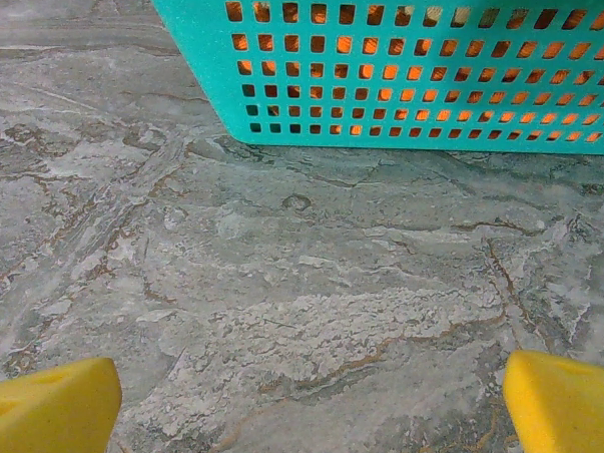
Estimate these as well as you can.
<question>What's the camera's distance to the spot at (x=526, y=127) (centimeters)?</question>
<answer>In this image, the depth of the spot at (x=526, y=127) is roughly 19.8 centimeters.</answer>
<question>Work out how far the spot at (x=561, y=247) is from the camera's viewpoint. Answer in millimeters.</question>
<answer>From the viewpoint of this photo, the spot at (x=561, y=247) is 186 millimeters away.</answer>
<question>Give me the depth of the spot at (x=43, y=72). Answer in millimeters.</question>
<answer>The z-distance from the camera to the spot at (x=43, y=72) is 277 millimeters.</answer>
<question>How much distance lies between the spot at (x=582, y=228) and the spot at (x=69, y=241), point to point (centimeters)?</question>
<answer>The spot at (x=69, y=241) lies at a distance from the spot at (x=582, y=228) of about 25.3 centimeters.</answer>
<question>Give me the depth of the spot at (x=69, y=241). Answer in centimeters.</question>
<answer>The spot at (x=69, y=241) lies at roughly 18.8 centimeters from the camera.</answer>
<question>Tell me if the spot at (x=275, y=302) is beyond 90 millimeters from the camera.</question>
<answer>Yes.</answer>
